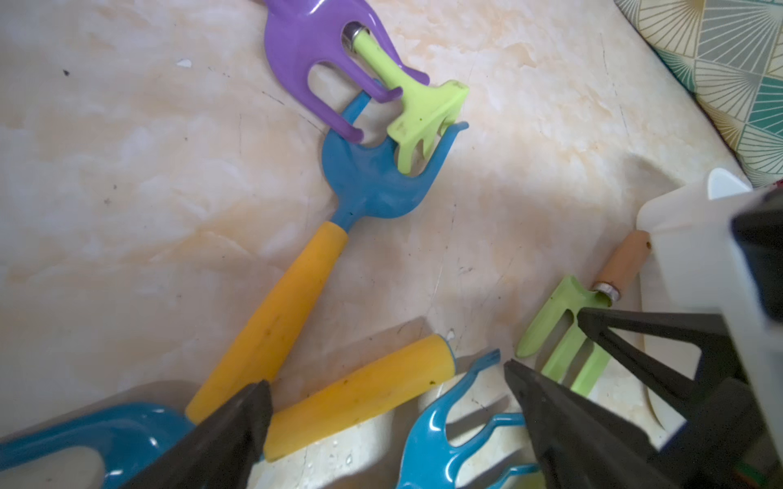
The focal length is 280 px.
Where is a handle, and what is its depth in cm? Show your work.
Position in the image: (251, 362)
Endpoints: (253, 315), (293, 343)
Size in the image = √((293 − 253)² + (343 − 315)²) = 49 px
Real size ≈ 2.3 cm
Depth = focal length × real size ÷ size in the image = 280 × 2.3 ÷ 49 = 13.1 cm
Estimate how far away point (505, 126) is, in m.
0.254
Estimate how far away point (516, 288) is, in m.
0.217
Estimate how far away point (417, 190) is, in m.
0.177
